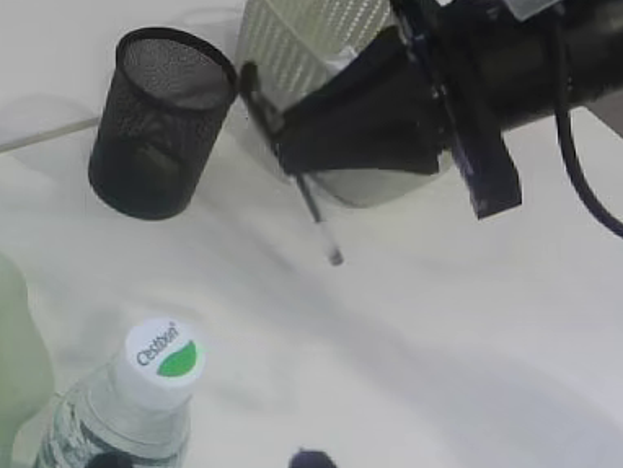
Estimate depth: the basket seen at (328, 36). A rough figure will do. Roughly 0.74m.
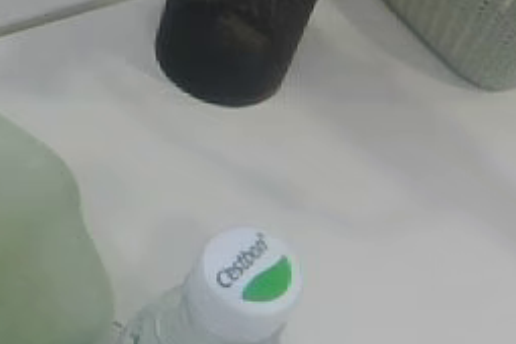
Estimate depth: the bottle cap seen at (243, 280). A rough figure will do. Roughly 0.28m.
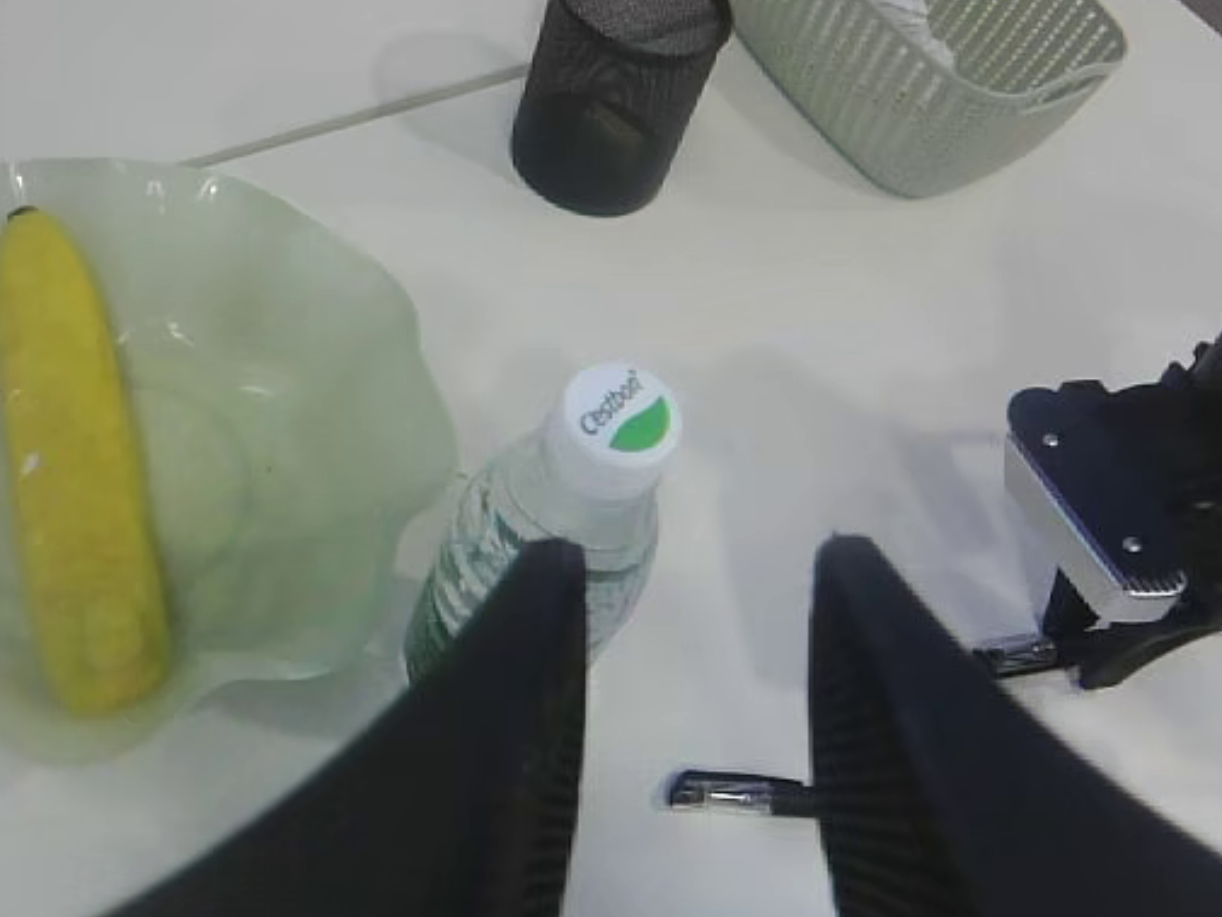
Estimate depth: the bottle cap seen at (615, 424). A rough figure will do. Roughly 0.29m.
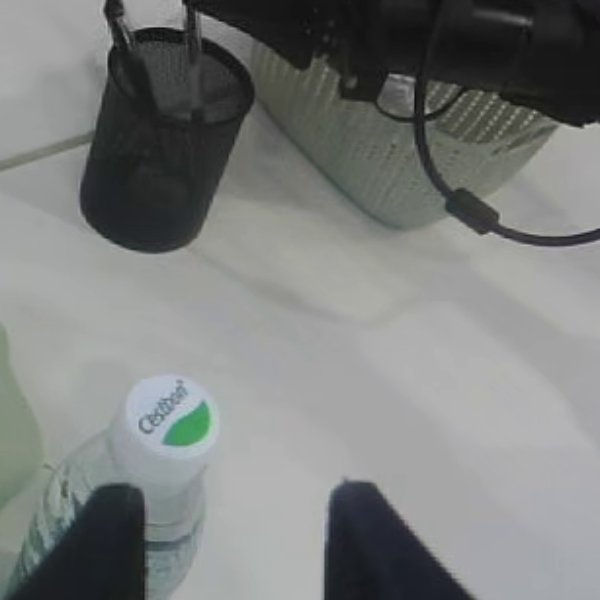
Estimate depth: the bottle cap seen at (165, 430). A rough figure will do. Roughly 0.29m.
